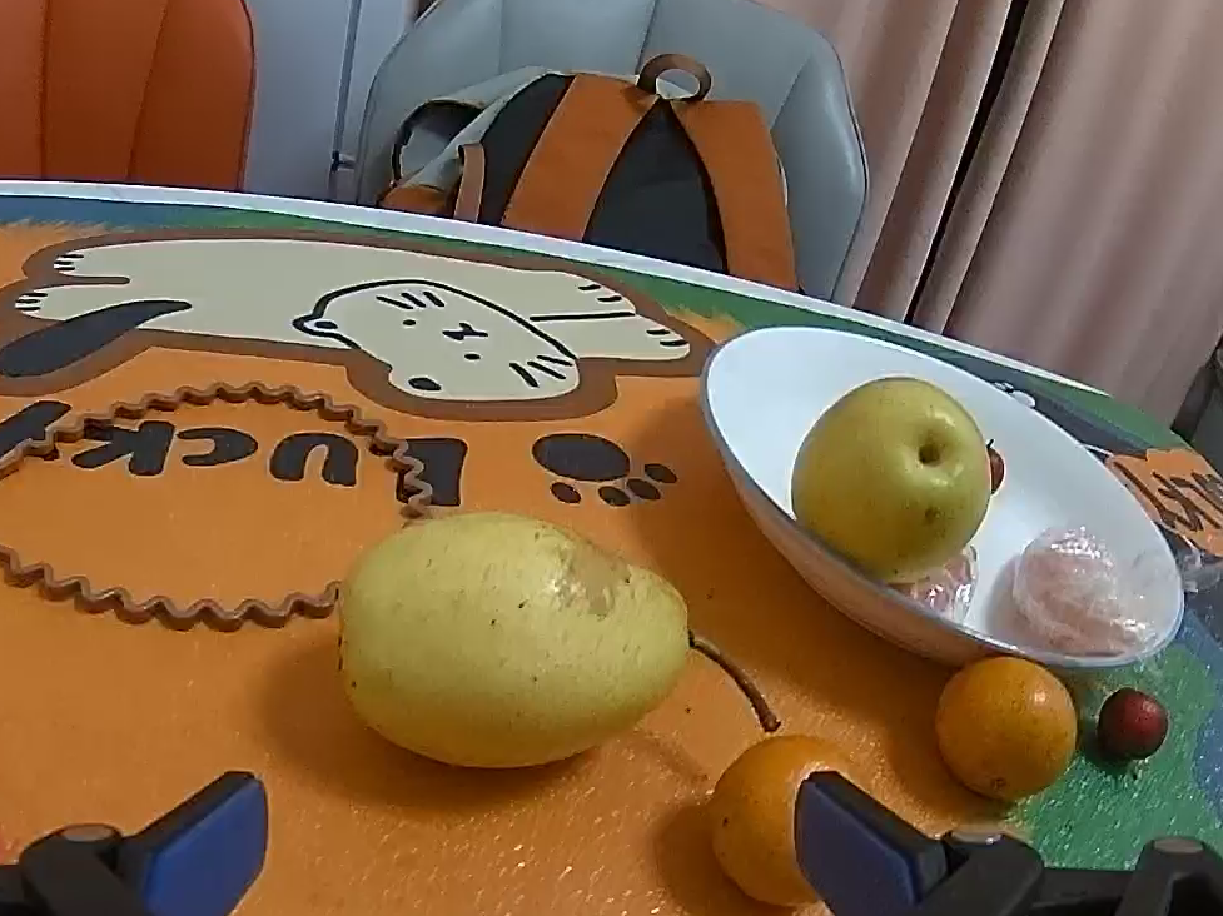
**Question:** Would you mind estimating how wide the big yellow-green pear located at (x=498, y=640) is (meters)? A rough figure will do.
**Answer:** 0.06 m wide.

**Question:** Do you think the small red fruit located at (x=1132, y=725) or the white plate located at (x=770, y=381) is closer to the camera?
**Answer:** The small red fruit is nearer the lens.

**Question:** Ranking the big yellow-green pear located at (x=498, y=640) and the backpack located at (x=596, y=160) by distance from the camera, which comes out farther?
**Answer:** It would be the backpack.

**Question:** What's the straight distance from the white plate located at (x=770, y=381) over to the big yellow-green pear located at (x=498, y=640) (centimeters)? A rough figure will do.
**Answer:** Around 22 cm, point to point.

